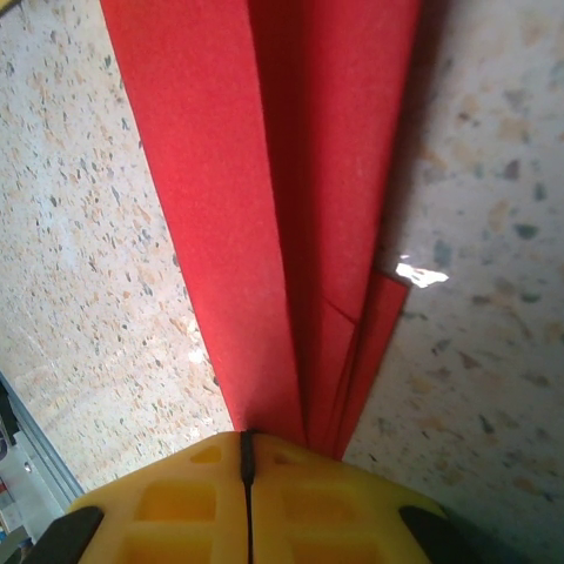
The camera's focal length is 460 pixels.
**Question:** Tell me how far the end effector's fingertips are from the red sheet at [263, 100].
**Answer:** approx. 6.8 cm

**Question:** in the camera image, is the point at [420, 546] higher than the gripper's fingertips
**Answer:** no

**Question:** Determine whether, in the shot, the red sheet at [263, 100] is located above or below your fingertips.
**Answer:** above

